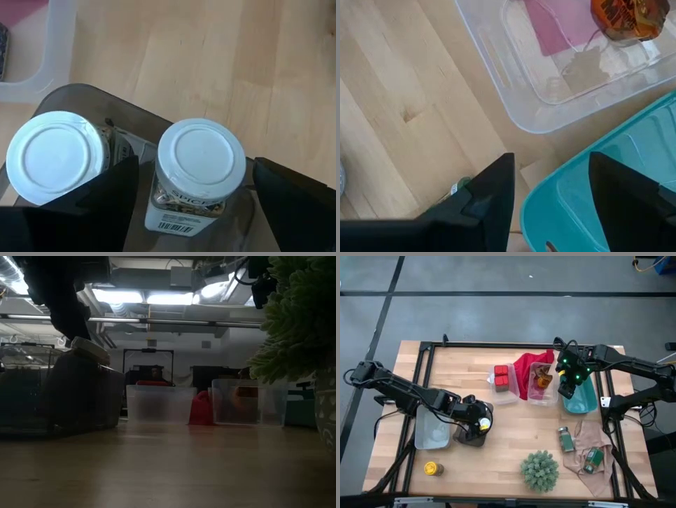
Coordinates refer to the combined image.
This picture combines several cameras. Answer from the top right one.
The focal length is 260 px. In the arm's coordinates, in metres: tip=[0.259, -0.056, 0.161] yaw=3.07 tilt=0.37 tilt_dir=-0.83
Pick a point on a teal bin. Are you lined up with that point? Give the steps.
Teal bin: at (674, 168)
Spot straight below the gripper: (581, 120)
Offset right in the image ~ 0.089 m
Offset up in the image ~ -0.044 m
Image right, in the arm's axes = (cos(yaw), sin(yaw)) = (cos(3.07), sin(3.07)) = (-0.997, 0.072)
Image up, in the arm's axes = (-sin(yaw), cos(yaw)) = (-0.072, -0.997)
Move = offset right * image right + offset up * image up = 0.089 * (-0.997, 0.072) + (-0.044) * (-0.072, -0.997) = (-0.086, 0.050) m
Goal = tip + move = (0.259, -0.056) + (-0.086, 0.050) = (0.173, -0.006) m
Length of the move = sqrt((-0.086)**2 + 0.050**2) = 0.099 m
Lined up (within 0.02 m)? 0.099 >= 0.02, so no
